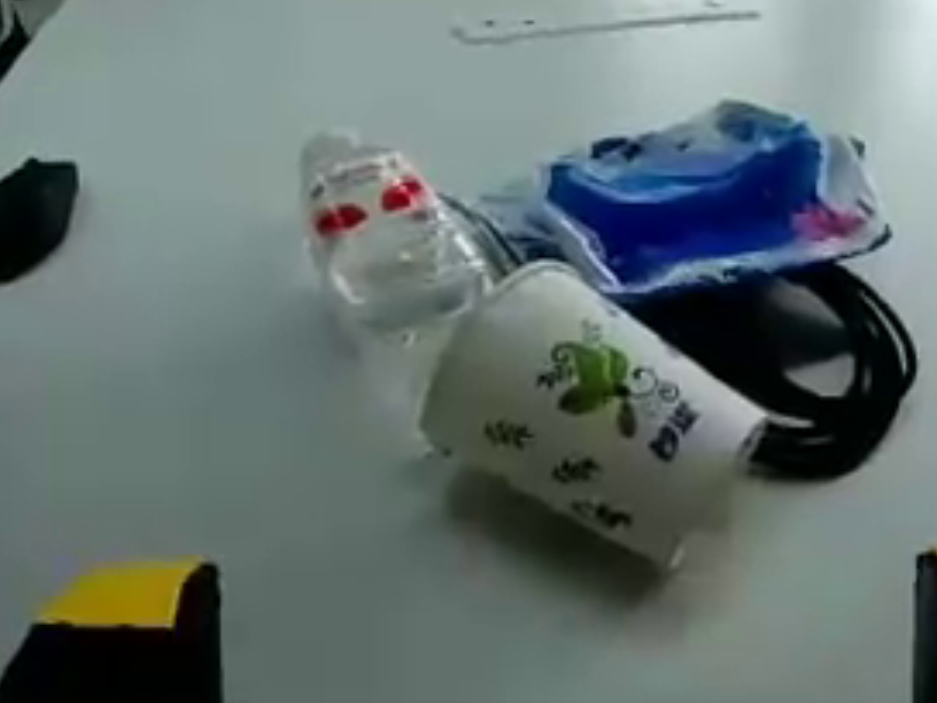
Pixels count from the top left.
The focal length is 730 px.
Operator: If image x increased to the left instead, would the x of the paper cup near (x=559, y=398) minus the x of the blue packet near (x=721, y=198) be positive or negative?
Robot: positive
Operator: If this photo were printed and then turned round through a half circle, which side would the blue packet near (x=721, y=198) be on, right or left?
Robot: left
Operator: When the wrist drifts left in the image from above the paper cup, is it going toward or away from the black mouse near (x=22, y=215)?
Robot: toward
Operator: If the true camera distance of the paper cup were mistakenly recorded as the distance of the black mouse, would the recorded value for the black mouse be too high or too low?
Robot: too low
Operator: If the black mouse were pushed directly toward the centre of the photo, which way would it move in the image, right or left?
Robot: right
